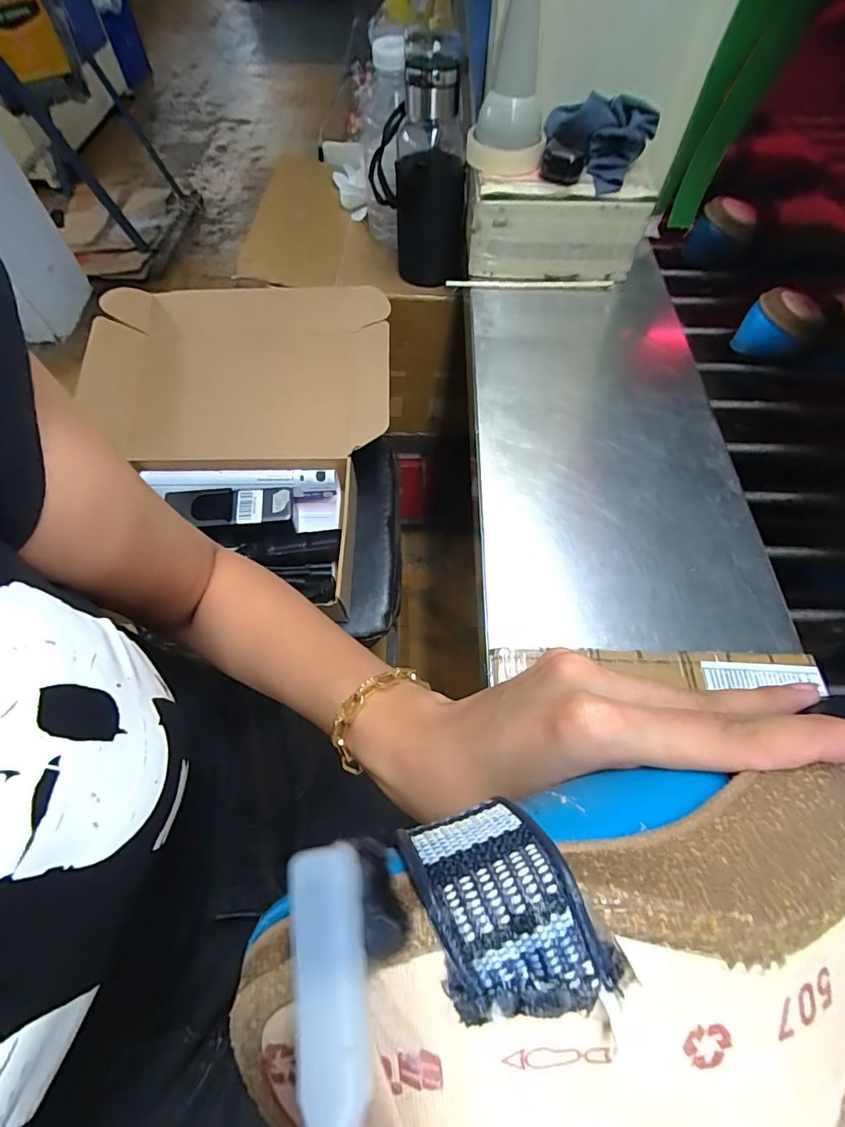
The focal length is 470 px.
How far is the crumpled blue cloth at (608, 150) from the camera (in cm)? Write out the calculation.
Opposite edges: (544, 125), (658, 125)
True size ≈ 12.1 cm
Size in the image = 658 − 544 = 114 px
Depth = focal length × true size ÷ size in the image = 470 × 12.1 ÷ 114 = 49.9 cm
